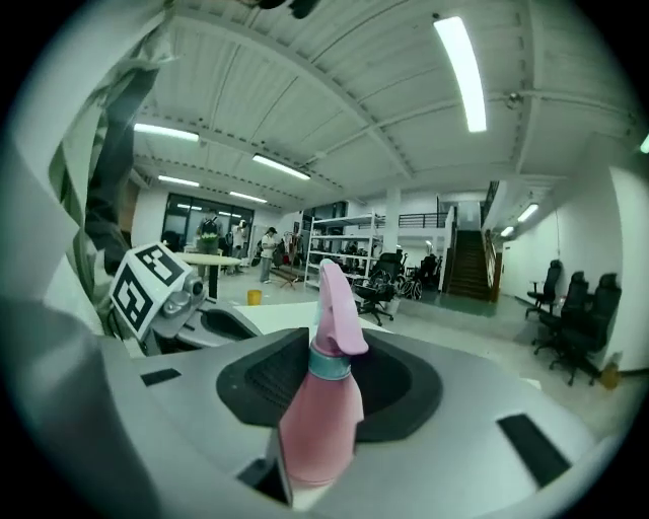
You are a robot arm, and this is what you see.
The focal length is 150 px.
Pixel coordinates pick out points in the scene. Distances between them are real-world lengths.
Tell me how far it is between pixel x=431, y=275 and pixel x=447, y=257. Reply in plain English.
Answer: Straight line: 0.65 m.
what's the gap in depth from the teal collar at x=330, y=364 to pixel x=249, y=216
Reply in plain English.
Answer: 4.79 m.
which of pixel x=439, y=303 and pixel x=409, y=140 does the camera see from farther away
Reply in plain English.
Answer: Pixel x=439, y=303 is more distant.
How far from the camera would you say pixel x=406, y=150 is? Reply in plain English.
Answer: About 2.13 m.
pixel x=290, y=140 or pixel x=447, y=257 nearer to camera
Reply in plain English.
Answer: That would be pixel x=290, y=140.
What's the distance from my viewpoint to pixel x=431, y=275? Reply in plain English.
Answer: 3.78 m.
